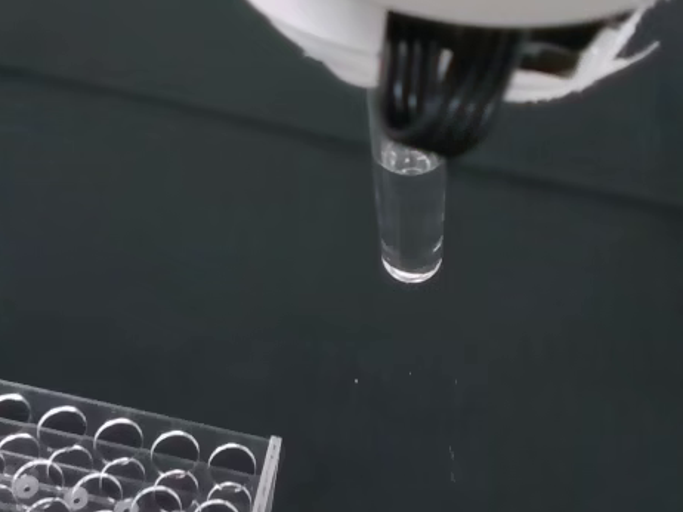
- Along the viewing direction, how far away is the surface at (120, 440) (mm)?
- Approx. 441 millimetres.
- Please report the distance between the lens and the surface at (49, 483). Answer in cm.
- Approx. 42.2 centimetres.
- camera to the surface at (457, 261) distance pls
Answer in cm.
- Approx. 55.3 centimetres.
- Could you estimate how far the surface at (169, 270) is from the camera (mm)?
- Approx. 518 millimetres.
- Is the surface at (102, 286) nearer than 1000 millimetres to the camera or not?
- Yes.
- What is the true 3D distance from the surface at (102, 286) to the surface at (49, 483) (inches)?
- Approx. 4.7 inches.
